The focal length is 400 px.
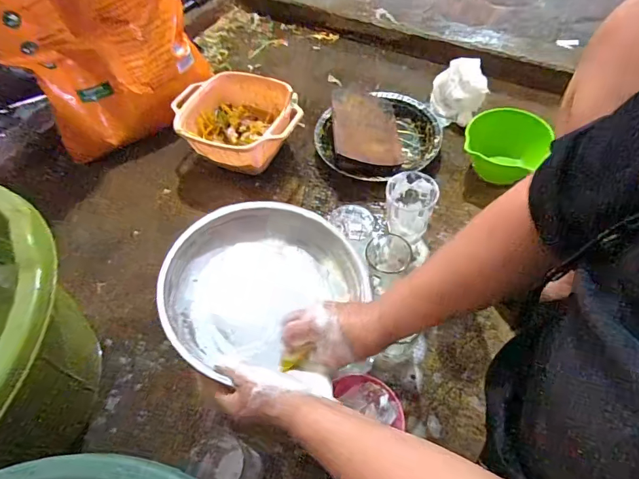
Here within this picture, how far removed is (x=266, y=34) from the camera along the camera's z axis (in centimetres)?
123.6

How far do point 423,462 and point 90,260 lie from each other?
773 mm

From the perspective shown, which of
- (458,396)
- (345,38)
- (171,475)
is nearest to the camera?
(171,475)

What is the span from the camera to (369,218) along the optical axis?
69.6cm

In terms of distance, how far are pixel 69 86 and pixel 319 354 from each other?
838 mm

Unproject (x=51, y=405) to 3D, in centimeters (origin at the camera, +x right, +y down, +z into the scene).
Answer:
(-41.6, 25.8, 62.5)

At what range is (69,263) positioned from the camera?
828 mm

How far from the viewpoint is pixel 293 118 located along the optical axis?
0.839 meters

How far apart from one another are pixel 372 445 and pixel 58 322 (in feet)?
2.087

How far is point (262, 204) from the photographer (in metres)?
0.562

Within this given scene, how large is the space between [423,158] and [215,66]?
0.688 meters

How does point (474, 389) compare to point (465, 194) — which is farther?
point (465, 194)

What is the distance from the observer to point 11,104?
104.3cm

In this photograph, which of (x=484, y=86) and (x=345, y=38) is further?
(x=345, y=38)

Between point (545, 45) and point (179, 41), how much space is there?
0.896m

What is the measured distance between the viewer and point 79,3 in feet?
2.704

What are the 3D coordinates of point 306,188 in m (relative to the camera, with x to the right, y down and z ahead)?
(-0.029, -0.111, 0.884)

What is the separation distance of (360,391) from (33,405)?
497 millimetres

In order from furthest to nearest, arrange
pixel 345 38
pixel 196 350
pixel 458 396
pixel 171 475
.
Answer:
1. pixel 345 38
2. pixel 458 396
3. pixel 196 350
4. pixel 171 475

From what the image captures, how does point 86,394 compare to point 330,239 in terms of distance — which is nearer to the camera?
point 330,239

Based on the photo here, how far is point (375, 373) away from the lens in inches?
25.83

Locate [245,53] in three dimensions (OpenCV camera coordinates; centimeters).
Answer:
(-22.1, -55.3, 119.6)

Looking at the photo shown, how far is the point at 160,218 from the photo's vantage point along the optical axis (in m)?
0.890
